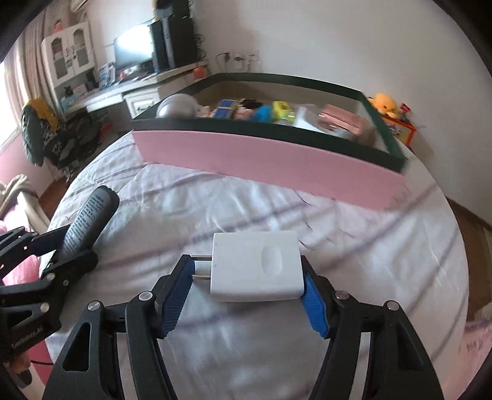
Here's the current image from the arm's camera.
If a waterline drawn on the image rose steadily from its bottom edge, which of the white charger block at x=253, y=266 or the yellow plush at x=383, y=103 would it reach last?
Options: the yellow plush | the white charger block

the yellow plush

Would the centre of the photo get closer to the yellow plush at x=383, y=103 if the yellow plush at x=383, y=103 were nudged slightly leftward?
Options: yes | no

yes

In a swap of the white charger block at x=253, y=266 and the yellow plush at x=383, y=103, is the white charger block at x=253, y=266's trip across the image toward the left or right?
Options: right | left

right

With y measured upward from the image's bottom edge, which of the yellow plush at x=383, y=103 or the white charger block at x=253, y=266 comes first when sorting by y ascending?
Options: the yellow plush | the white charger block

the white charger block

